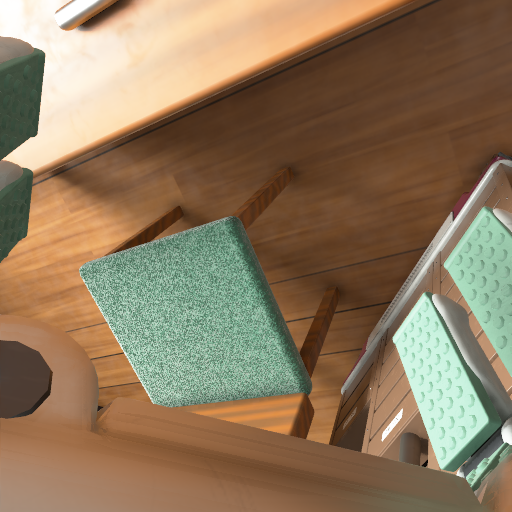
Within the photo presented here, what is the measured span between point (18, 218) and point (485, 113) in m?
1.179

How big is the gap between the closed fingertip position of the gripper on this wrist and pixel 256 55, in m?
0.405

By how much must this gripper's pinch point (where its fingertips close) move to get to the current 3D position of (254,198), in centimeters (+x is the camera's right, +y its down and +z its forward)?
(-0.2, -12.0, 94.8)

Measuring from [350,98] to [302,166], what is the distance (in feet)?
0.704

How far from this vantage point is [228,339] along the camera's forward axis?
3.422 ft

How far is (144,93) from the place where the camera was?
1.782ft

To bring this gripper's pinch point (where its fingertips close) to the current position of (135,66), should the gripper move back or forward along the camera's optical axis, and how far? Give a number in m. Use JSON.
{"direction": "forward", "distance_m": 0.404}

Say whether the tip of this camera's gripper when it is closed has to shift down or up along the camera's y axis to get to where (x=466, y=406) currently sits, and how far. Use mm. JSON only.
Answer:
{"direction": "down", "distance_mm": 45}

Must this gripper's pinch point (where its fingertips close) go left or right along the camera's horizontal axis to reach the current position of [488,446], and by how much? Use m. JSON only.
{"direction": "right", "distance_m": 0.054}

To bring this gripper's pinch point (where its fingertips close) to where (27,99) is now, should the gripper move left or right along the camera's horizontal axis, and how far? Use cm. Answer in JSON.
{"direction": "left", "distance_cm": 4.8}

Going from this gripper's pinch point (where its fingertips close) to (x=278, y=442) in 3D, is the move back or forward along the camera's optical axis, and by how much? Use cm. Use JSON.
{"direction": "back", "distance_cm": 8.3}

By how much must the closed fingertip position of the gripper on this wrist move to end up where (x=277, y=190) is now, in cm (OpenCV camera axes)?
(5.5, -15.2, 105.1)

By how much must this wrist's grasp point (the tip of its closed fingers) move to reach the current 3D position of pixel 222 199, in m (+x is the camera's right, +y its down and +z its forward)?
(-0.098, -0.158, 1.287)

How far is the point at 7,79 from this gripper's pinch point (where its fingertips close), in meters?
0.064

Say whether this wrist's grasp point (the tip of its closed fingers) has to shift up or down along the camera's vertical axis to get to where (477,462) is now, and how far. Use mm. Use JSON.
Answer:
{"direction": "down", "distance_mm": 57}

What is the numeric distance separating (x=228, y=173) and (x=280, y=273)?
13.39 inches

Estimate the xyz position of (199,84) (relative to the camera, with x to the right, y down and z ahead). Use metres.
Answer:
(-0.061, -0.186, 0.517)

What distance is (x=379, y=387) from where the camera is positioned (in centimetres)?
102.3

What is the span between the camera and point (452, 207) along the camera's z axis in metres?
1.207

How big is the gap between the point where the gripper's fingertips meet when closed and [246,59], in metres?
0.409
